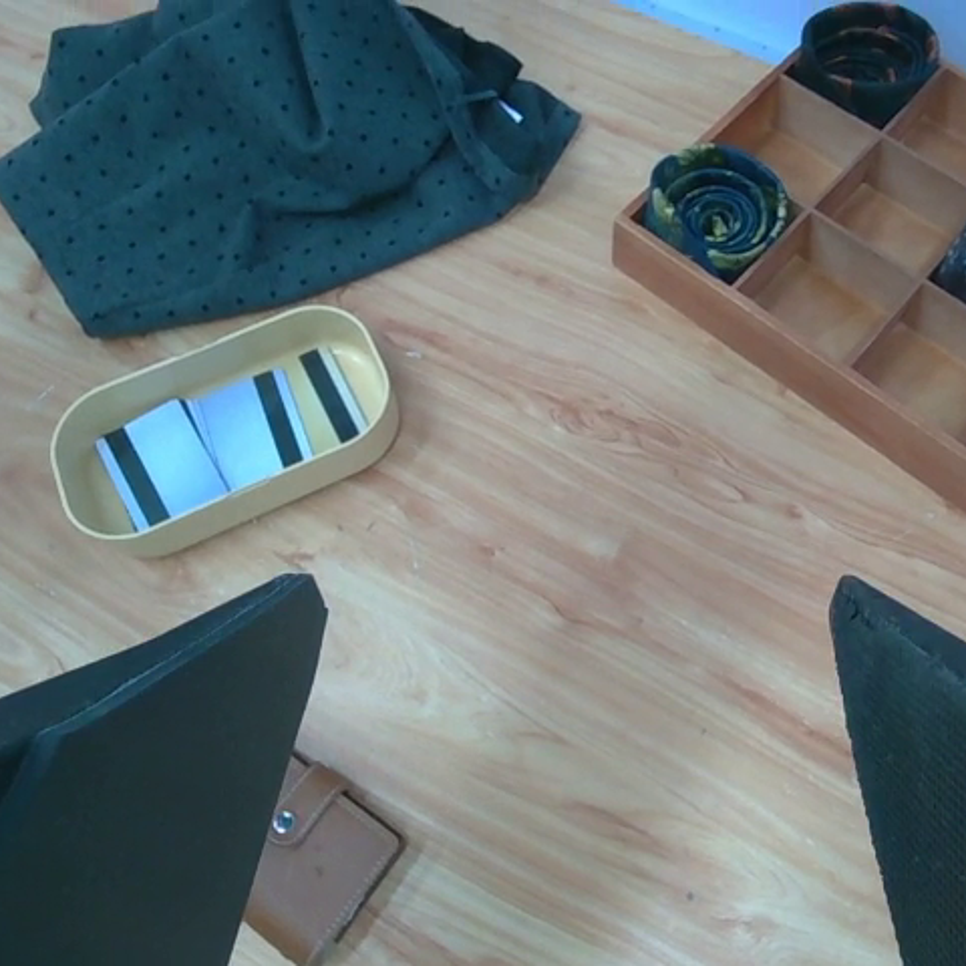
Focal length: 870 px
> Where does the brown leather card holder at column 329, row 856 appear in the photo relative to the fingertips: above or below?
In the photo, the brown leather card holder at column 329, row 856 is below the fingertips.
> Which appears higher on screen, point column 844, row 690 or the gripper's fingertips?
In the image, the gripper's fingertips appear higher than point column 844, row 690.
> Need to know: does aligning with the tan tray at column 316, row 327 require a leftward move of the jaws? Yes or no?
Yes.
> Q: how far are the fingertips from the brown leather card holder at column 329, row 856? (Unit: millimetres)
The gap from the gripper tips to the brown leather card holder at column 329, row 856 is around 342 millimetres.
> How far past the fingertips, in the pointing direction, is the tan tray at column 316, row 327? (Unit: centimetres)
Along the gripper's pointing direction, the tan tray at column 316, row 327 lies ahead of the fingertips by 34.3 centimetres.
